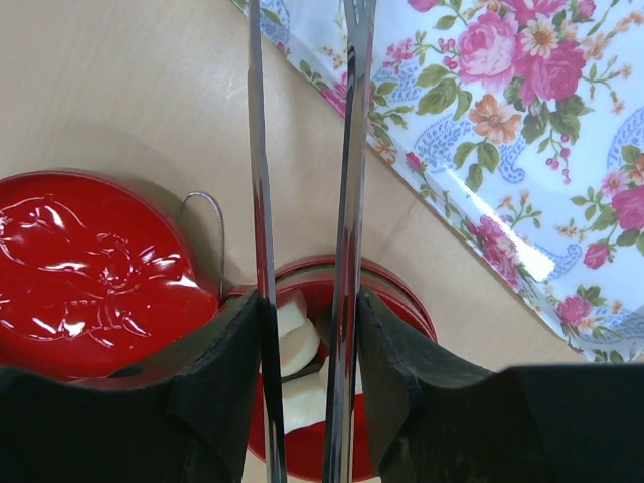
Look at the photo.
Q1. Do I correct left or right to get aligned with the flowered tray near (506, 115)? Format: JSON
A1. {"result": "right"}

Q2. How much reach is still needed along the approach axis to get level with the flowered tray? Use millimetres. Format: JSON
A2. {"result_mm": 86}

